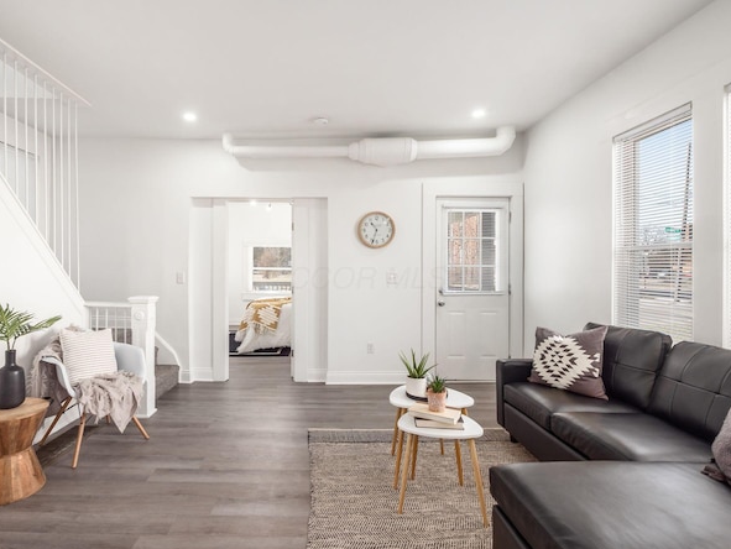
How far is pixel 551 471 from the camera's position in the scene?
1548 mm

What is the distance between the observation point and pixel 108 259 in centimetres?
458

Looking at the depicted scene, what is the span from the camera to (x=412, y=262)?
15.1 ft

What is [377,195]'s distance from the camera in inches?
180

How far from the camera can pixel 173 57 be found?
2.89 metres

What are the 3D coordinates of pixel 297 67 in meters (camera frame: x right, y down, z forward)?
(-0.48, -1.46, 3.04)

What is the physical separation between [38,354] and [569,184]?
13.7ft

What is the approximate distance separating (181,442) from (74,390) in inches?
29.5

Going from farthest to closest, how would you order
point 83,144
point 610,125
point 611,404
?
point 83,144, point 610,125, point 611,404

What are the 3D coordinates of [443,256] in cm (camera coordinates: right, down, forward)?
(84, -19, 461)

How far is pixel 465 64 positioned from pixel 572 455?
8.33 ft

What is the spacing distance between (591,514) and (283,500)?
151cm

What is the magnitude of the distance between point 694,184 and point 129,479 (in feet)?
11.8

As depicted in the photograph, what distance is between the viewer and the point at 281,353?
19.6ft

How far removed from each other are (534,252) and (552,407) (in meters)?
2.26

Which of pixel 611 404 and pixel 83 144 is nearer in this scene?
pixel 611 404

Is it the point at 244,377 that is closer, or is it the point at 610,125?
the point at 610,125

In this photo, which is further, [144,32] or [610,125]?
[610,125]

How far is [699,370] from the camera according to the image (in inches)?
82.8

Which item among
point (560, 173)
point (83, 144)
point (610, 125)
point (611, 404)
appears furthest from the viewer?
point (83, 144)

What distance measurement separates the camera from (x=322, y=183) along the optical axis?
4.58m

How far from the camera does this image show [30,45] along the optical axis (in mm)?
2758

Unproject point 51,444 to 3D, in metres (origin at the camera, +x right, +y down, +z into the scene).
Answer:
(-2.14, 1.16, 2.92)
